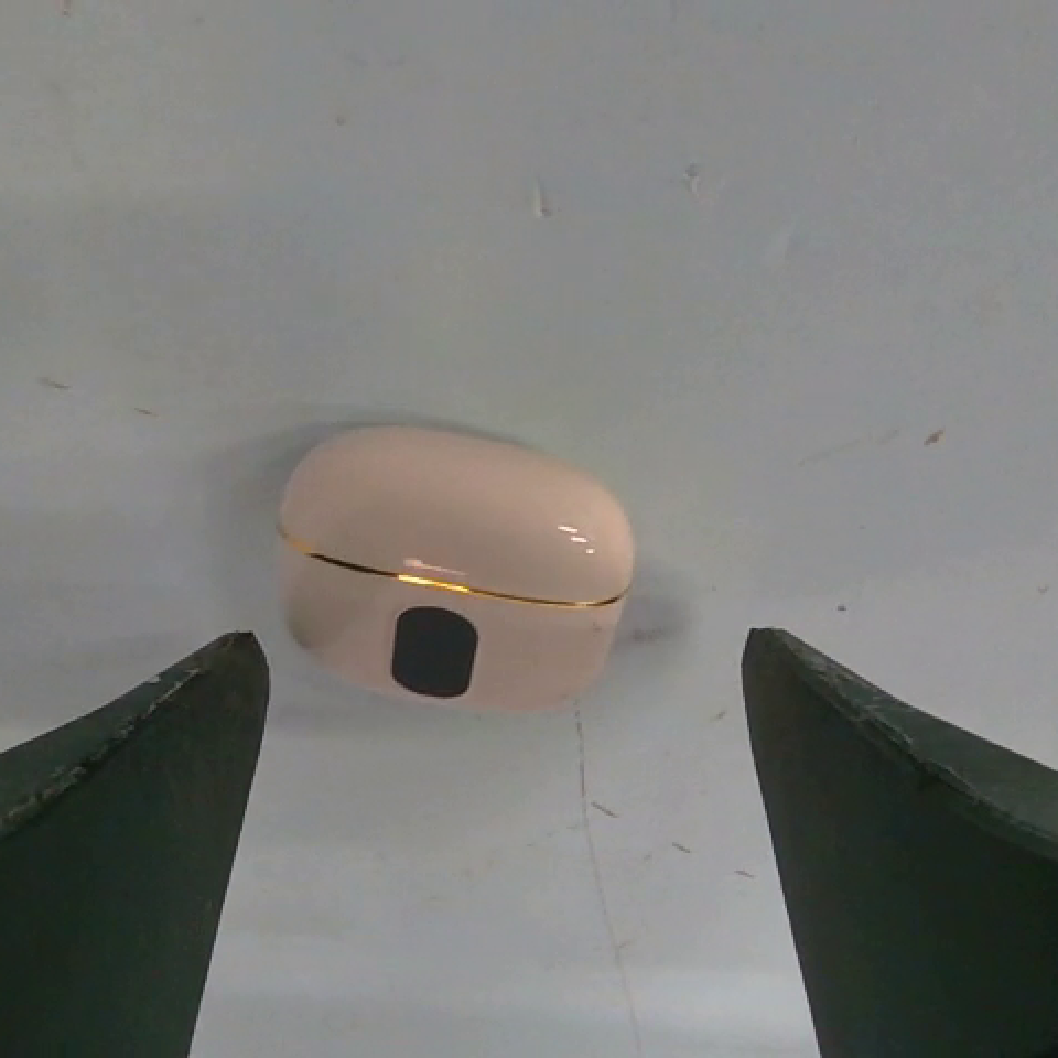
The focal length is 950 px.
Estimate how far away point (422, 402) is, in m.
0.144
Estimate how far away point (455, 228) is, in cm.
12.9
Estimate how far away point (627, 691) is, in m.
0.173
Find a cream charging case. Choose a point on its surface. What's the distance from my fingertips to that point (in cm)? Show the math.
Where the fingertips would meet: pixel (501, 652), depth ≈ 14.9 cm
Cream charging case: pixel (455, 560), depth ≈ 13.7 cm
Forward = object depth - fingertip depth = 13.7 - 14.9 = -1.2 cm
Right of the fingertips ≈ -0.7 cm
Down from the fingertips ≈ -1.5 cm
Total distance = sqrt(forward^2 + right^2 + down^2) = sqrt((-1.2)^2 + (-0.7)^2 + (-1.5)^2) = 2.0 cm
